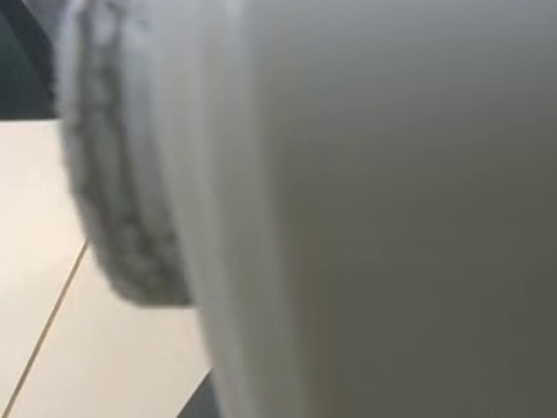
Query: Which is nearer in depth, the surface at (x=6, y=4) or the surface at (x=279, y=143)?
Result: The surface at (x=279, y=143).
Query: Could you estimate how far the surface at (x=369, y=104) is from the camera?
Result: 4.8 centimeters.
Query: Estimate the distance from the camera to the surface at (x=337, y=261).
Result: 5.0 centimeters.
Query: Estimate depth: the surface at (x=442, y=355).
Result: 5.0 centimeters.
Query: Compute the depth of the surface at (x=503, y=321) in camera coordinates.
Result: 4.9 centimeters.
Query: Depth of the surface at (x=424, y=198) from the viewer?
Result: 4.8 centimeters.
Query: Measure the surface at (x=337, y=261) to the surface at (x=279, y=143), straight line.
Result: 0.9 centimeters.
